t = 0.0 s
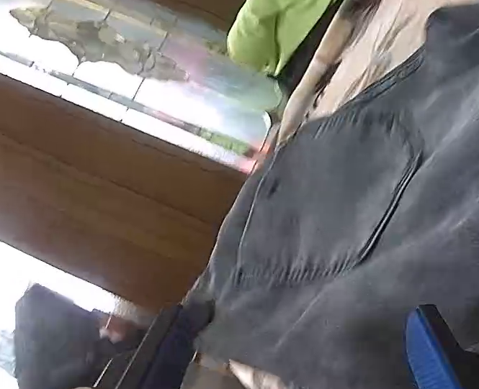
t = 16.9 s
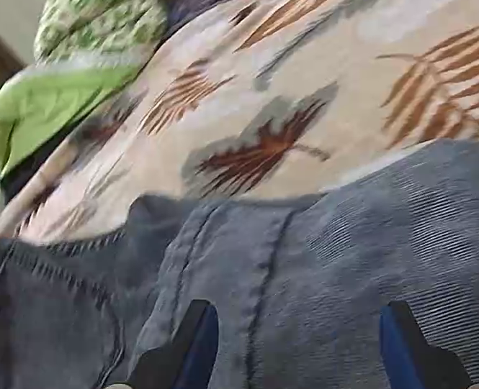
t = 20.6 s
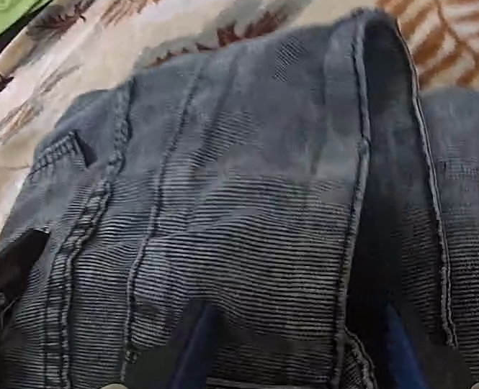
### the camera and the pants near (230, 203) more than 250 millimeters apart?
no

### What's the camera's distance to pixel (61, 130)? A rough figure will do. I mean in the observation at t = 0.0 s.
1098 millimeters

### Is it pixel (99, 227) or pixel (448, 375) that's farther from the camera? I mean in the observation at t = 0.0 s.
pixel (99, 227)

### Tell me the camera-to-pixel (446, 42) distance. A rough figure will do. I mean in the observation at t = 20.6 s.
188 millimeters

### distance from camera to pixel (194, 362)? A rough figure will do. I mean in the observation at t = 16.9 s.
95 millimeters

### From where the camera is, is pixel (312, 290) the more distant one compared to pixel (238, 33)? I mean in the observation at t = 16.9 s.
no

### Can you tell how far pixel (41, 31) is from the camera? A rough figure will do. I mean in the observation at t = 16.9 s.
679 millimeters

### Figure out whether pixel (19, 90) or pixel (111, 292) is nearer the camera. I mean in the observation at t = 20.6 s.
pixel (111, 292)

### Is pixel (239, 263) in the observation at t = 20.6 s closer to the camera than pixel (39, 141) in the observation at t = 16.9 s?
yes

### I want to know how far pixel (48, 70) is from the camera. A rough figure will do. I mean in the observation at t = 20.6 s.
479 millimeters

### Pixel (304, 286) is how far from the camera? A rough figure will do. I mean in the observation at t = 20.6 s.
117 millimeters

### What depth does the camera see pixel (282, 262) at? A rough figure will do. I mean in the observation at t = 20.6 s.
122 millimeters

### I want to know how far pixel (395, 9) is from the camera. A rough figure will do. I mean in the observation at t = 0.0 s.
453 millimeters

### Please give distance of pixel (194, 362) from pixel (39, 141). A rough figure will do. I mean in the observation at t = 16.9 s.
703 millimeters

